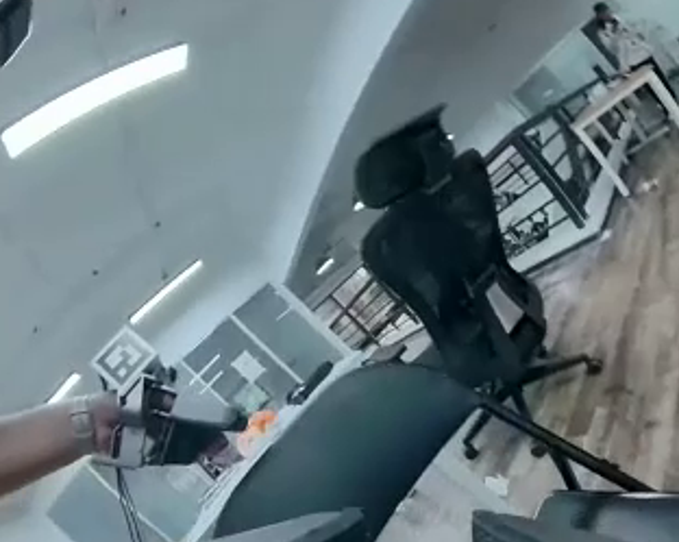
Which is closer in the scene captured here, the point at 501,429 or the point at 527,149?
the point at 501,429

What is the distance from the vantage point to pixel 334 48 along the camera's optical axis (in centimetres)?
267.3

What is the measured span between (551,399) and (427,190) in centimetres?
95.8

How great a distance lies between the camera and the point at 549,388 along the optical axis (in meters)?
1.115

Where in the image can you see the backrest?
[351,427]

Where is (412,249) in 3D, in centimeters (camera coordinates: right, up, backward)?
(19.1, 6.2, -86.9)

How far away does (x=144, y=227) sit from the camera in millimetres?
4127

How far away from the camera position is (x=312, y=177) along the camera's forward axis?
379.5 centimetres

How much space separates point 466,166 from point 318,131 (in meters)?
2.723

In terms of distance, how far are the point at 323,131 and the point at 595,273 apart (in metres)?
2.729

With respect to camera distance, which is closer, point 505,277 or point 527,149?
point 505,277

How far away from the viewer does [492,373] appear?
0.928 m

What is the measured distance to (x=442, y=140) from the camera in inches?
32.44

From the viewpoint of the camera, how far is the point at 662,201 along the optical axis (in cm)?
150.2

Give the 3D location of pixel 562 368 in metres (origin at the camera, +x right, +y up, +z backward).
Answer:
(0.857, -0.350, -1.035)

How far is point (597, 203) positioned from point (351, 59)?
7.625ft

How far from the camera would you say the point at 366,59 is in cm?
251.3

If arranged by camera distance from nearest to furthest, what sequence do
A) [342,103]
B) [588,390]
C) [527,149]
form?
[588,390] < [527,149] < [342,103]
